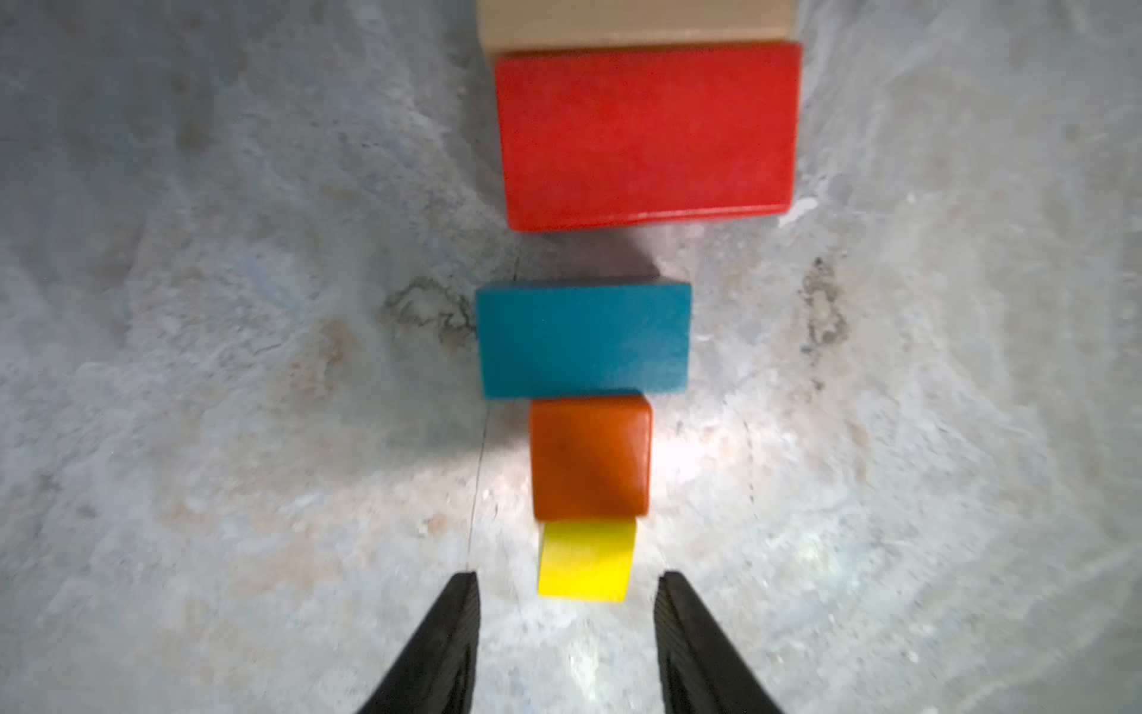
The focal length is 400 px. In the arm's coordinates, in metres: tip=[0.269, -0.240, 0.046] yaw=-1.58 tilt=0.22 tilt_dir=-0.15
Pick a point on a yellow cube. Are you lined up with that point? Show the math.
Yellow cube: at (587, 560)
Going straight down, the gripper lands at: (562, 556)
Gap right in the picture ≈ 0.006 m
Gap up in the picture ≈ -0.001 m
Picture right, in the arm's axes = (cos(yaw), sin(yaw)) = (cos(-1.58), sin(-1.58)) = (-0.009, -1.000)
Picture up, in the arm's axes = (-sin(yaw), cos(yaw)) = (1.000, -0.009)
Move = gap right × picture right + gap up × picture up = 0.006 × (-0.009, -1.000) + (-0.001) × (1.000, -0.009) = (-0.001, -0.006) m
Target = tip + move = (0.269, -0.240) + (-0.001, -0.006) = (0.268, -0.246) m
Length of the move = √((-0.001)² + (-0.006)²) = 0.006 m
Lined up (within 0.02 m)? 0.006 < 0.02, so yes
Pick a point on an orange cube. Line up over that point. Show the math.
Orange cube: at (590, 456)
Going straight down, the gripper lands at: (562, 556)
Gap right in the picture ≈ 0.007 m
Gap up in the picture ≈ 0.028 m
Picture right, in the arm's axes = (cos(yaw), sin(yaw)) = (cos(-1.58), sin(-1.58)) = (-0.009, -1.000)
Picture up, in the arm's axes = (-sin(yaw), cos(yaw)) = (1.000, -0.009)
Move = gap right × picture right + gap up × picture up = 0.007 × (-0.009, -1.000) + 0.028 × (1.000, -0.009) = (0.028, -0.007) m
Target = tip + move = (0.269, -0.240) + (0.028, -0.007) = (0.297, -0.247) m
Length of the move = √(0.028² + (-0.007)²) = 0.029 m
Lined up to begin with (within 0.02 m)? 0.029 ≥ 0.02, so no
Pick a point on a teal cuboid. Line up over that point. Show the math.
Teal cuboid: at (584, 337)
Going straight down, the gripper lands at: (562, 556)
Gap right in the picture ≈ 0.005 m
Gap up in the picture ≈ 0.055 m
Picture right, in the arm's axes = (cos(yaw), sin(yaw)) = (cos(-1.58), sin(-1.58)) = (-0.009, -1.000)
Picture up, in the arm's axes = (-sin(yaw), cos(yaw)) = (1.000, -0.009)
Move = gap right × picture right + gap up × picture up = 0.005 × (-0.009, -1.000) + 0.055 × (1.000, -0.009) = (0.055, -0.005) m
Target = tip + move = (0.269, -0.240) + (0.055, -0.005) = (0.324, -0.245) m
Length of the move = √(0.055² + (-0.005)²) = 0.055 m
Lined up to begin with (within 0.02 m)? 0.055 ≥ 0.02, so no
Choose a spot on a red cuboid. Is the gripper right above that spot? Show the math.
Red cuboid: at (646, 132)
Going straight down, the gripper lands at: (562, 556)
Gap right in the picture ≈ 0.016 m
Gap up in the picture ≈ 0.094 m
Picture right, in the arm's axes = (cos(yaw), sin(yaw)) = (cos(-1.58), sin(-1.58)) = (-0.009, -1.000)
Picture up, in the arm's axes = (-sin(yaw), cos(yaw)) = (1.000, -0.009)
Move = gap right × picture right + gap up × picture up = 0.016 × (-0.009, -1.000) + 0.094 × (1.000, -0.009) = (0.094, -0.017) m
Target = tip + move = (0.269, -0.240) + (0.094, -0.017) = (0.363, -0.257) m
Length of the move = √(0.094² + (-0.017)²) = 0.096 m
Lined up (within 0.02 m)? 0.096 ≥ 0.02, so no
